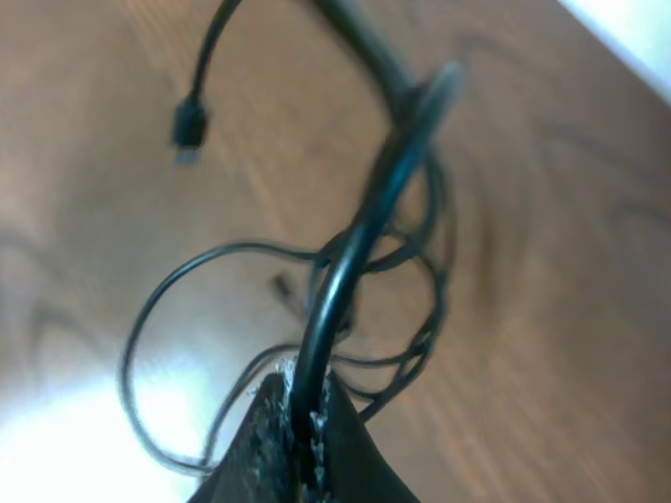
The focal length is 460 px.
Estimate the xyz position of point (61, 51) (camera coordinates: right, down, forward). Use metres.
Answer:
(-0.281, -0.206, 0.441)

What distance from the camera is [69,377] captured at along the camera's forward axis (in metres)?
0.376

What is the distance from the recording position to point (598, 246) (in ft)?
1.323

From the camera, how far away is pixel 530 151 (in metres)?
0.420

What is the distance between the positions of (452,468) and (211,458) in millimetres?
191

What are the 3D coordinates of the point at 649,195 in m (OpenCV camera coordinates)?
(0.264, -0.047, 0.412)

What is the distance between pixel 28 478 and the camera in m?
0.359

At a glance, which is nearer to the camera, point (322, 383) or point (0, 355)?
point (322, 383)

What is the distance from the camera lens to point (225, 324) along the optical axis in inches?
15.21

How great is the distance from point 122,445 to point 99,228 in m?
0.192

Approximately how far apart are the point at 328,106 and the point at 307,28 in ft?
0.286

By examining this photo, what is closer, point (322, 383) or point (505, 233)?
point (322, 383)

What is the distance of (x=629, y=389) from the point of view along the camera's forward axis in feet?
1.246

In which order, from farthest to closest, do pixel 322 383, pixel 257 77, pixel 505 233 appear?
pixel 257 77
pixel 505 233
pixel 322 383

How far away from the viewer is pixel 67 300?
38.9cm

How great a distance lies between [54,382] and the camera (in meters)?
0.375

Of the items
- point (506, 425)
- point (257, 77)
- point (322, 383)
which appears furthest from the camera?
point (257, 77)

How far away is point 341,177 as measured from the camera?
414mm

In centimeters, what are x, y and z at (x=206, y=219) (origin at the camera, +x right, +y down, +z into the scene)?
(-11.7, -2.9, 40.5)

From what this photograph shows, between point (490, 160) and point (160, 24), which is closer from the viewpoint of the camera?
point (490, 160)

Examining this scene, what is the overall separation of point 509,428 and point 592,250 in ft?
0.533

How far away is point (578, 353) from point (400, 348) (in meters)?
0.140

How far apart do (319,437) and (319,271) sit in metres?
0.321
